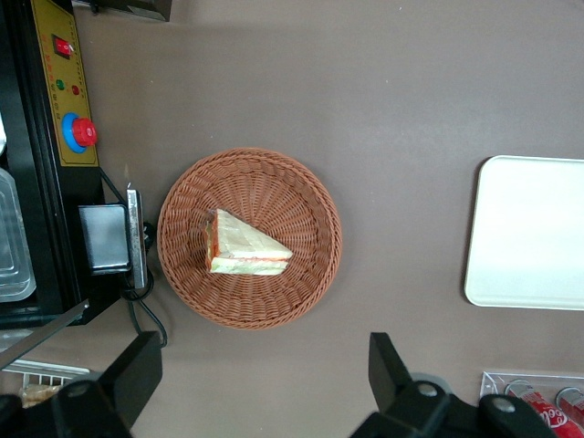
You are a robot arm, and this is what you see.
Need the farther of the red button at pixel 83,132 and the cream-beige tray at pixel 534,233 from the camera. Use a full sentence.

Of the red button at pixel 83,132 and the cream-beige tray at pixel 534,233, the more distant from the viewpoint is the cream-beige tray.

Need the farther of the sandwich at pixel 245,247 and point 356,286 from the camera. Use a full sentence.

Of the sandwich at pixel 245,247 and point 356,286, the more distant from the viewpoint is point 356,286.

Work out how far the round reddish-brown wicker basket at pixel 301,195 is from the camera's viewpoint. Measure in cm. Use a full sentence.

From the lens, the round reddish-brown wicker basket at pixel 301,195 is about 58.4 centimetres away.

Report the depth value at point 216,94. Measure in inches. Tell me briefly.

The camera is separated from point 216,94 by 22.6 inches.

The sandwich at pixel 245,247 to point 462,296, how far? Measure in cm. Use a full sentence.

From the sandwich at pixel 245,247 to point 462,296 it is 40.4 centimetres.

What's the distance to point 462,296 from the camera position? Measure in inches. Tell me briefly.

The z-distance from the camera to point 462,296 is 25.0 inches.

